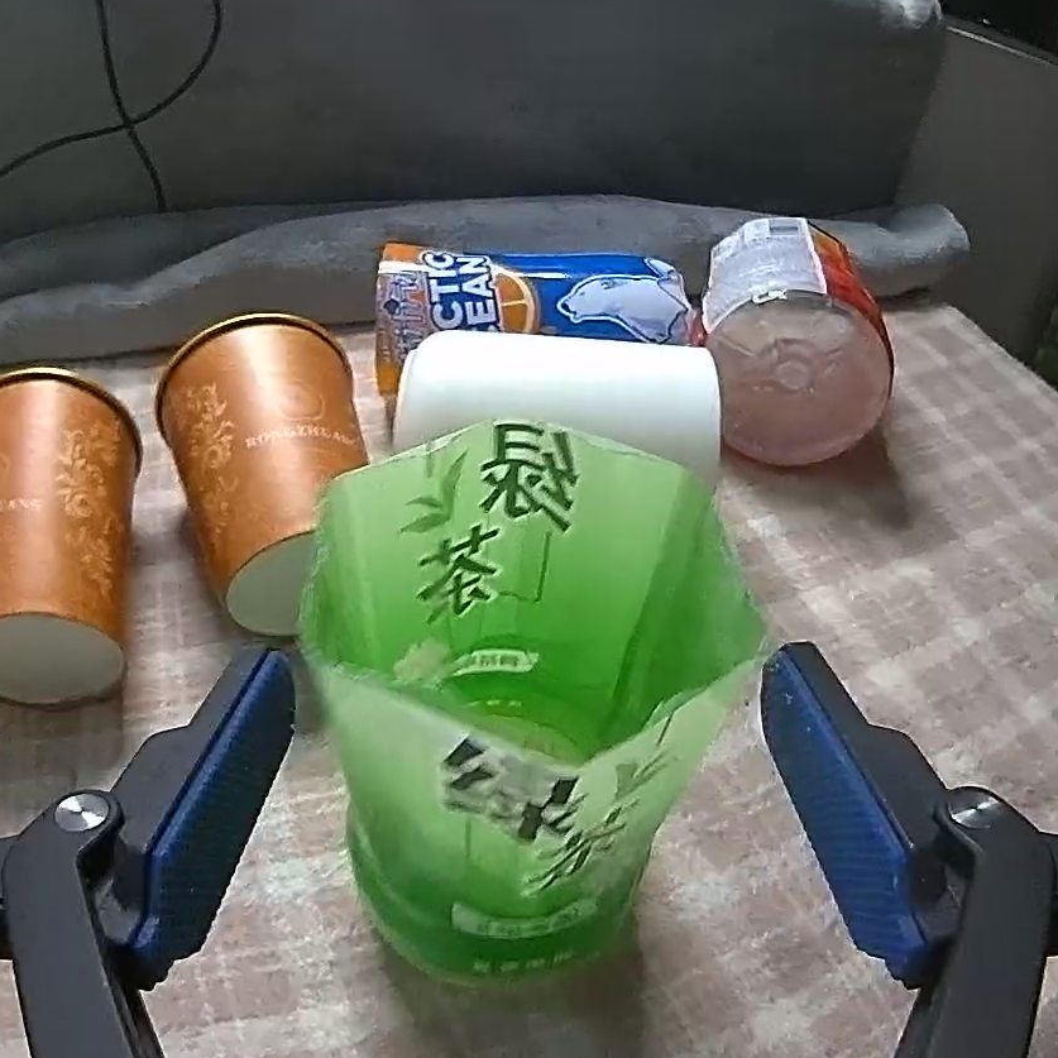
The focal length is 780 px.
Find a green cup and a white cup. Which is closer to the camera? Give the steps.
Green cup: at (532, 633), depth: about 13.5 cm
White cup: at (652, 400), depth: about 22.2 cm
Depths: 13.5 < 22.2
Answer: green cup
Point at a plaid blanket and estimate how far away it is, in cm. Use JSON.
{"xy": [989, 570], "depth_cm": 26.9}
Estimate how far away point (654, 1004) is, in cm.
14.5
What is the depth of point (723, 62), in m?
0.394
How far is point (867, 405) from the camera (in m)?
0.285
